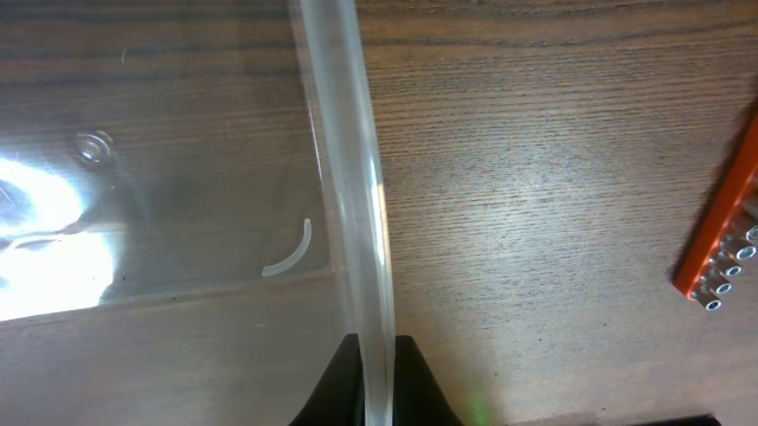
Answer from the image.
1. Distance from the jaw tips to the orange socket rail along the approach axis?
About 10.5 cm
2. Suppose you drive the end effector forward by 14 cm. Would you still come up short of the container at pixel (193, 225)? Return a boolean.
False
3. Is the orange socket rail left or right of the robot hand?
Right
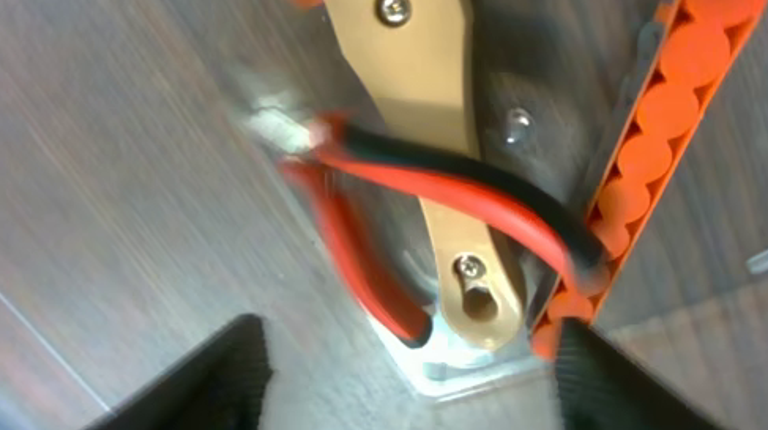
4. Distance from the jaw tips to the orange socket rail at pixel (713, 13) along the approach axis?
About 4.8 cm
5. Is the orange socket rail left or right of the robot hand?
Right
